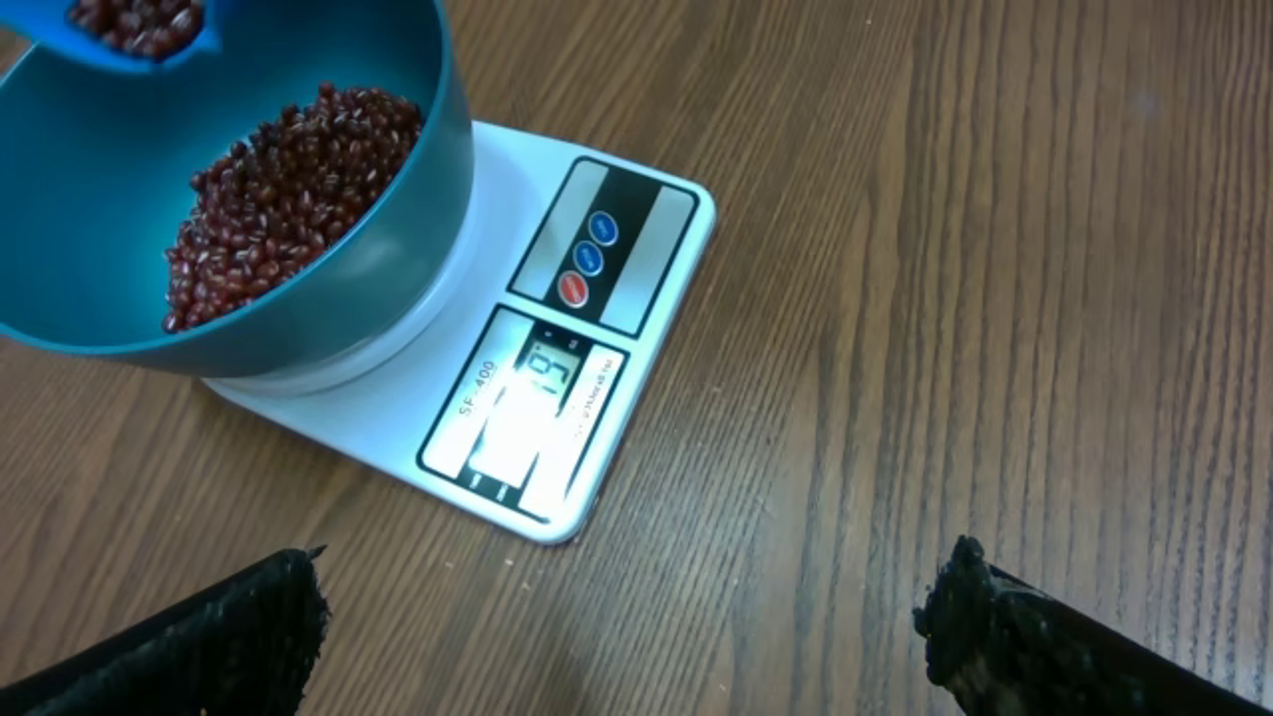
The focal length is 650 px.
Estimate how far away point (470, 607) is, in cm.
22.6
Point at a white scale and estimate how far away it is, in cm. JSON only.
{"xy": [480, 400], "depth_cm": 23.6}
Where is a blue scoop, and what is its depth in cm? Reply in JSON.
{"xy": [68, 40], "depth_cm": 21.0}
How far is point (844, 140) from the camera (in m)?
0.276
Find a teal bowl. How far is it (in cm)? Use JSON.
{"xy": [108, 136], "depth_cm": 24.4}
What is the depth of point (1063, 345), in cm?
22.8
